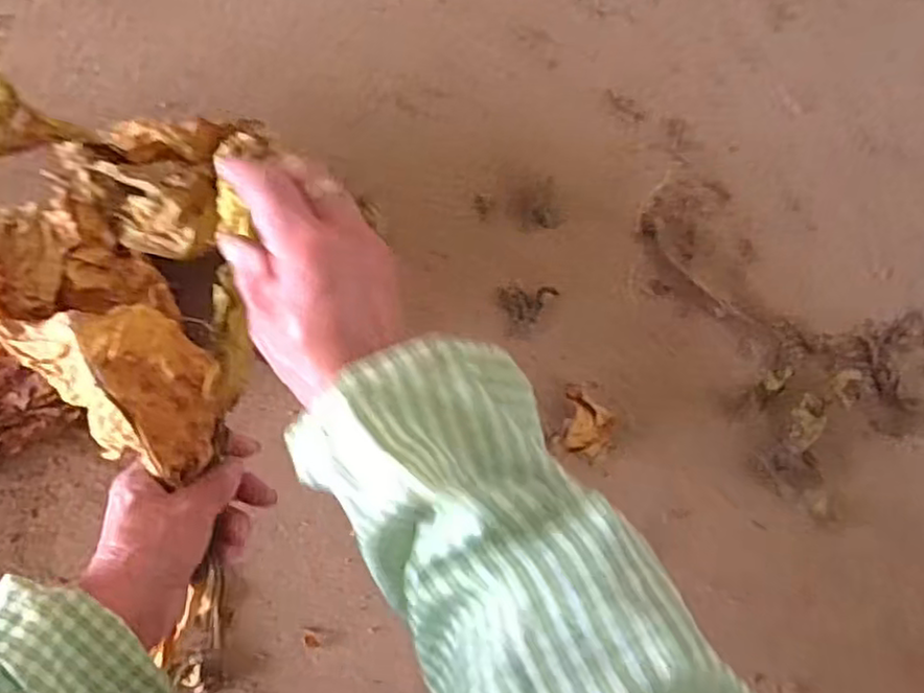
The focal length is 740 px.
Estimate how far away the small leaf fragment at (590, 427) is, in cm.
51.0
